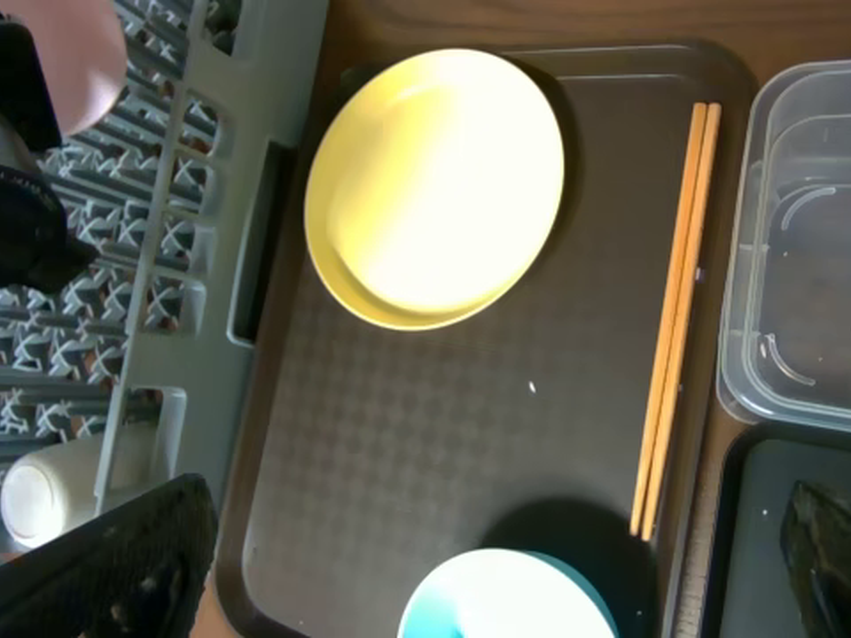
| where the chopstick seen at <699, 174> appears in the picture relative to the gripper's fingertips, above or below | above |
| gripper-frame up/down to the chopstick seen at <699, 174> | 1cm up |
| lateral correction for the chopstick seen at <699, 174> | 11cm right |
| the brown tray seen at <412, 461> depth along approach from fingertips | 22cm |
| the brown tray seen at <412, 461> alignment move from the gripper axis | 5cm left, 16cm down |
